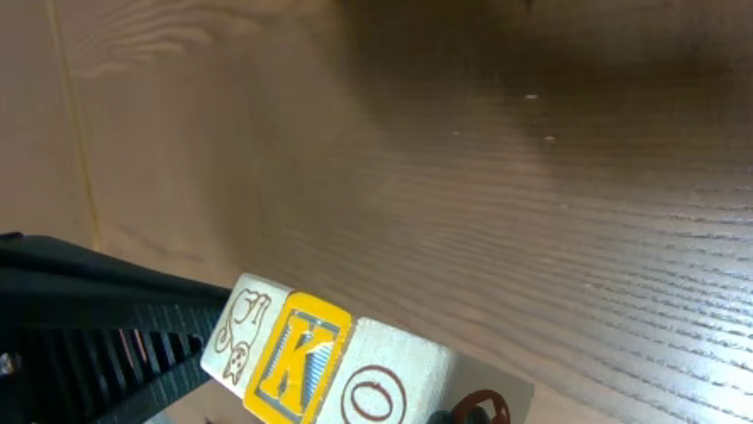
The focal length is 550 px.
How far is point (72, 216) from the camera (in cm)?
82.4
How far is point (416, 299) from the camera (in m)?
0.297
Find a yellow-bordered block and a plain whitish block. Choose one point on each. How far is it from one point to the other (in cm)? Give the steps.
Yellow-bordered block: at (304, 348), depth ≈ 13.4 cm
Plain whitish block: at (258, 295), depth ≈ 15.3 cm
Difference in the image plane ≈ 2.1 cm
Depth difference = 15.3 - 13.4 = 1.9 cm
Distance = √(difference in the image plane² + depth difference²) = √(2.1² + 1.9²) = 2.8 cm
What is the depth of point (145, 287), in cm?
16.4
